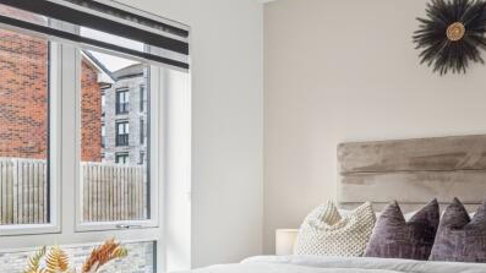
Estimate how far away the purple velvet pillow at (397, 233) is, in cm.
297.1
